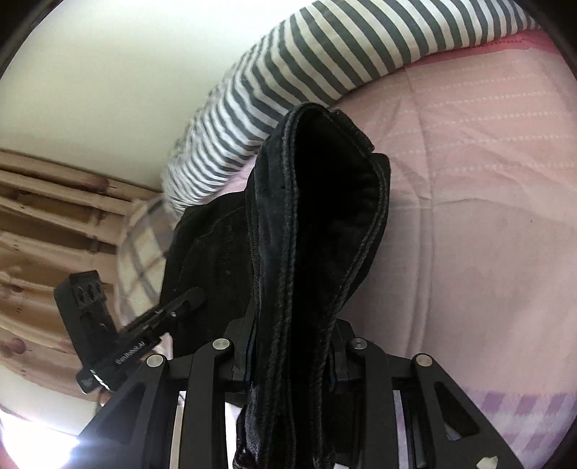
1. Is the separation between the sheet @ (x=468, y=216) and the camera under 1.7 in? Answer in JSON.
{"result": false}
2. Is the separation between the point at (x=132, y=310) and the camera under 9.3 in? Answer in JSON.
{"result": false}
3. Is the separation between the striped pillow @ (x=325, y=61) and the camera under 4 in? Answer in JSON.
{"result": false}
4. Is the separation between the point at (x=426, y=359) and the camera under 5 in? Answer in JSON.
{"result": true}
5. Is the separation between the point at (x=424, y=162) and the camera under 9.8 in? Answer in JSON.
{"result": true}
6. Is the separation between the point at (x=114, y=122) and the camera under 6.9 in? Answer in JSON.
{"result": false}
